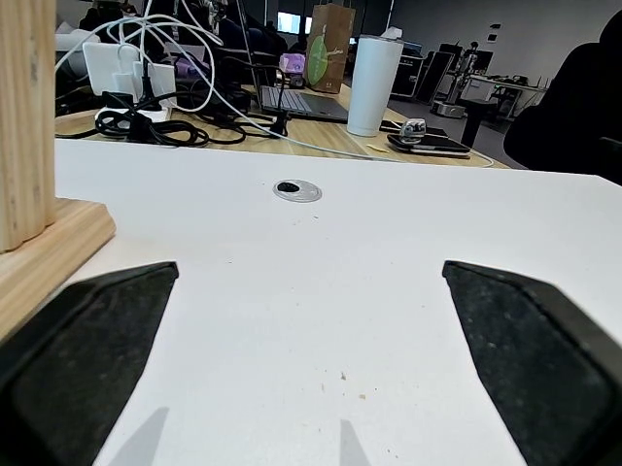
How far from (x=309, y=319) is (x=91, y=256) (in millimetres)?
161

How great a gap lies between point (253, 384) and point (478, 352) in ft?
0.36

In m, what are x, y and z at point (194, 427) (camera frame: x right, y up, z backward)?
(-0.051, -0.077, -0.129)

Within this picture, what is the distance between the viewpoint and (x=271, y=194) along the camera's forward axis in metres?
0.33

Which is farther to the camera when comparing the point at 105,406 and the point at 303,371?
the point at 303,371

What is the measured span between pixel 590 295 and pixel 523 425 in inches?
10.66

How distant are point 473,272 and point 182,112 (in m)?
0.63

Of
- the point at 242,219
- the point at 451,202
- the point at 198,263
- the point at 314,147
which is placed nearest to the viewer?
the point at 198,263

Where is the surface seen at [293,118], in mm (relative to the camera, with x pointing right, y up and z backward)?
(-38, 310, -691)

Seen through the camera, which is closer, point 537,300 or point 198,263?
point 537,300

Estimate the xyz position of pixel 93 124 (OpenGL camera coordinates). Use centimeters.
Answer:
(-32.6, 19.1, -44.4)

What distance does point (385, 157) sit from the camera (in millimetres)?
515

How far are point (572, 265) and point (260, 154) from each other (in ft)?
1.28

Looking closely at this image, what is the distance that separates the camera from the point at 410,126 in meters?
0.64

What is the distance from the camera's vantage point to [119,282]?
6.9 cm

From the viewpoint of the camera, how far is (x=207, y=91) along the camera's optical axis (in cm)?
57.8

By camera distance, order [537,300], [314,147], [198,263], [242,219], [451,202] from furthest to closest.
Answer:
[314,147] > [451,202] > [242,219] > [198,263] > [537,300]

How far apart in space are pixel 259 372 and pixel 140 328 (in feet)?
0.30

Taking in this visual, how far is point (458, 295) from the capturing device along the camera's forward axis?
88 millimetres

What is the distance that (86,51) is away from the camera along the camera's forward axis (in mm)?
466

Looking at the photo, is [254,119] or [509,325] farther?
[254,119]

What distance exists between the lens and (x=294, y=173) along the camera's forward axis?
1.276 ft

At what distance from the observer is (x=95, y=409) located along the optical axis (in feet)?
0.20
